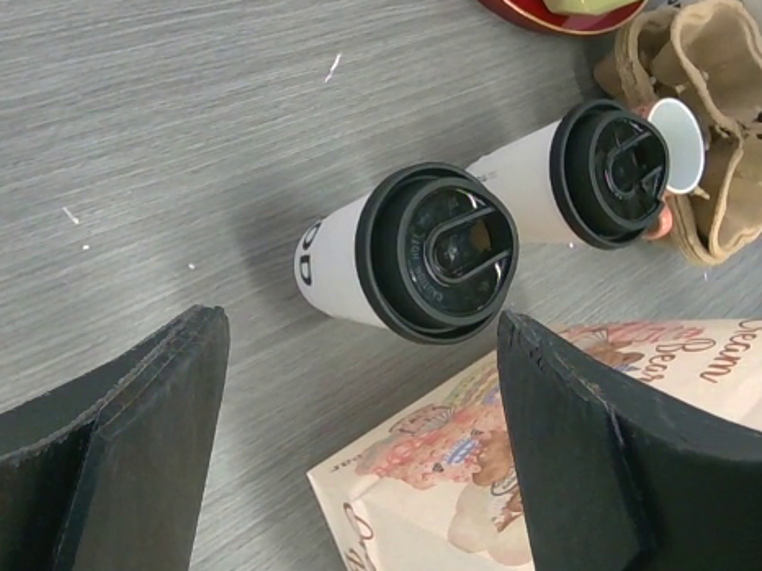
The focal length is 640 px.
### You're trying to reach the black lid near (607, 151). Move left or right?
right

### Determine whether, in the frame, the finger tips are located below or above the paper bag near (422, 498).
above

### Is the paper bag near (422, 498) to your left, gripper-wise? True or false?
false

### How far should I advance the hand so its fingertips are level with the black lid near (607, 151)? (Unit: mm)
193 millimeters

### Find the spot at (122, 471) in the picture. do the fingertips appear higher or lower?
higher

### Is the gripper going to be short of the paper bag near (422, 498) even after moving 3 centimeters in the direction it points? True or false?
false

